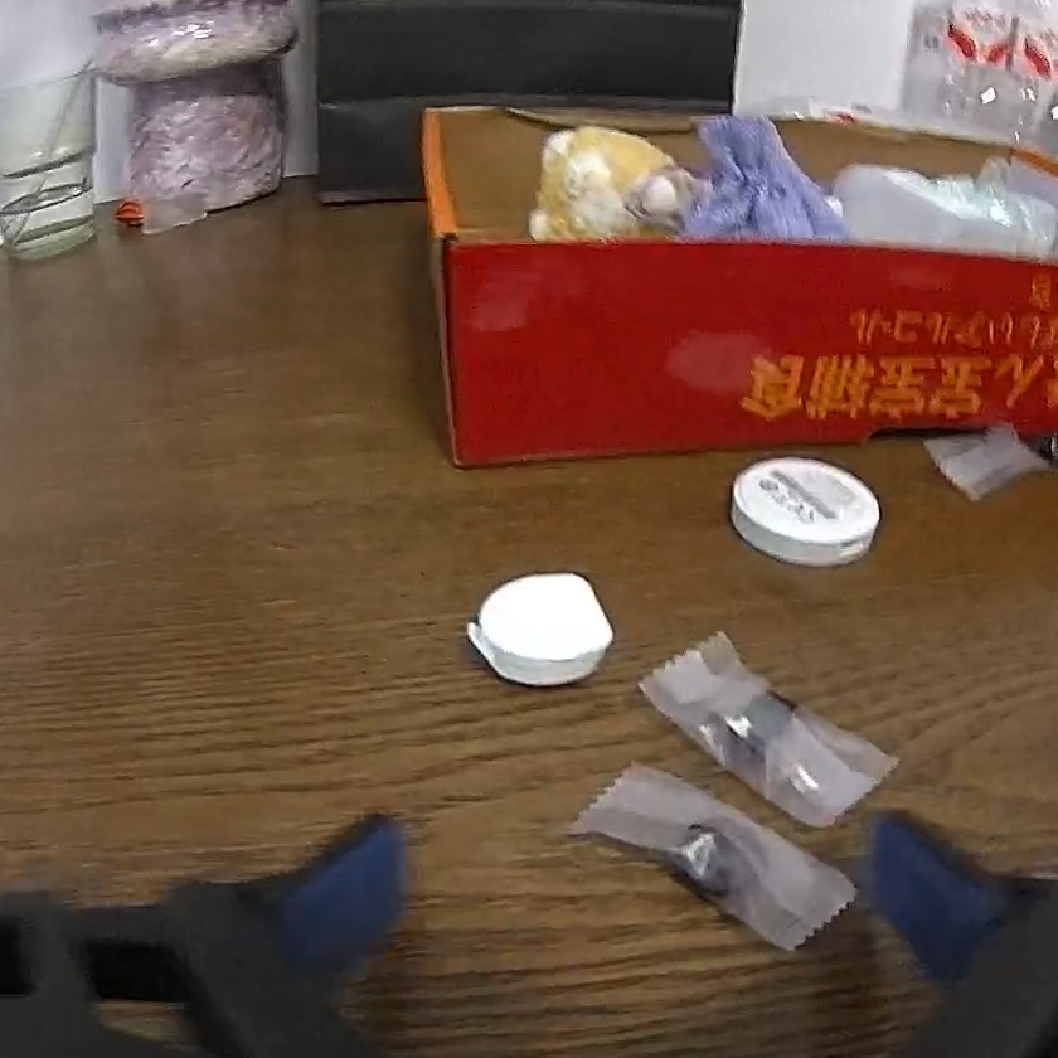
Sweeping the wrapped sweet farther from the white capsule at (544, 629): fingers go on which side of the wrapped sweet, right or left, in the camera view? left
If the photo is rotated 180 degrees, on which side of the purple vase does the white capsule at (544, 629) appear, left or right? left
With the camera held level facing north, which way from centre lies the red cardboard box at (775, 358), west or east? east
Does dragging the purple vase rightward take it away from the middle of the image? no
If the purple vase were picked up and set down right beside the white capsule at (544, 629), would it have moved mostly away from the camera or toward the camera? toward the camera
Which way should the red cardboard box at (775, 358) be pushed to move it toward the nearest side edge of the photo, right or left? right
